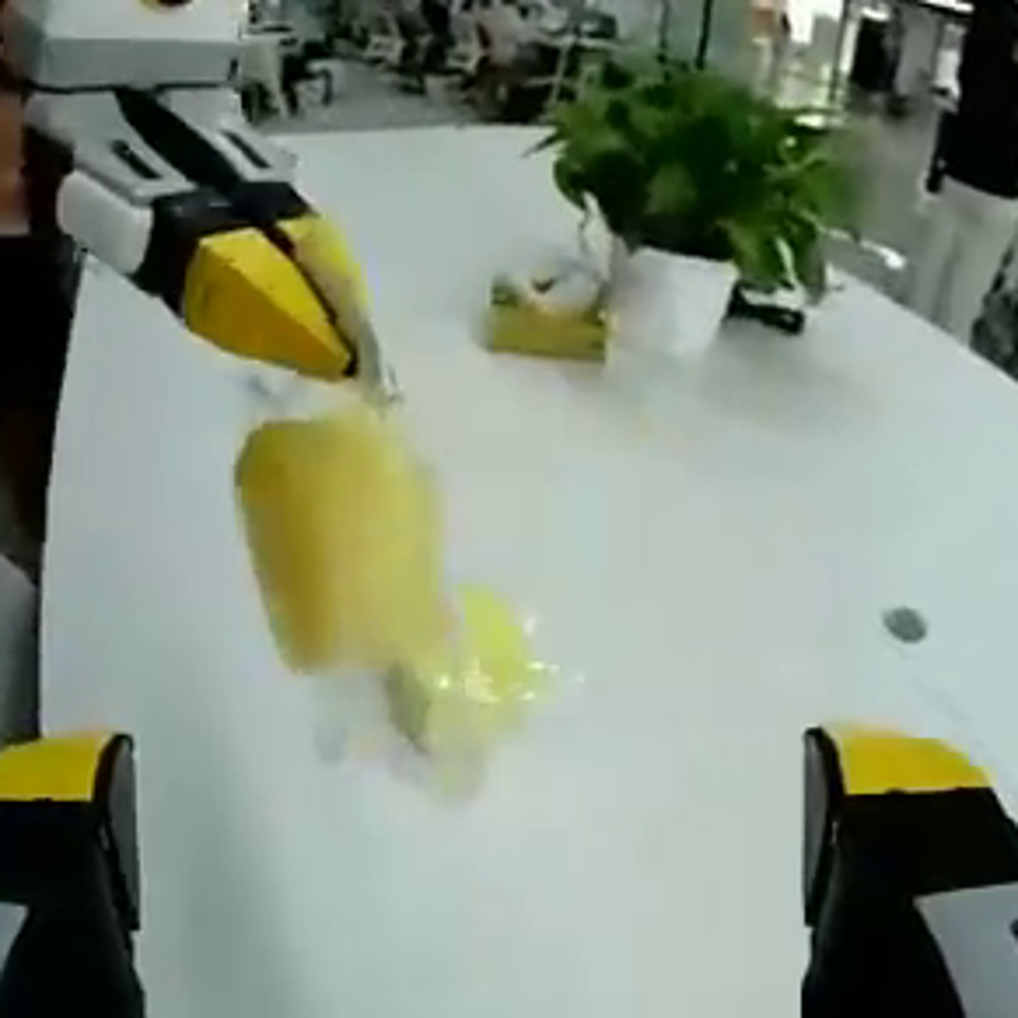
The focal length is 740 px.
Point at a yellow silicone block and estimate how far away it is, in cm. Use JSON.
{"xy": [337, 498], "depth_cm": 19.5}
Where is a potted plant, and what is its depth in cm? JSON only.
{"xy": [711, 183], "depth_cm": 68.6}
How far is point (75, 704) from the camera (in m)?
0.391
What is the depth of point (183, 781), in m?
0.362
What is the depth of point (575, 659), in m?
0.463
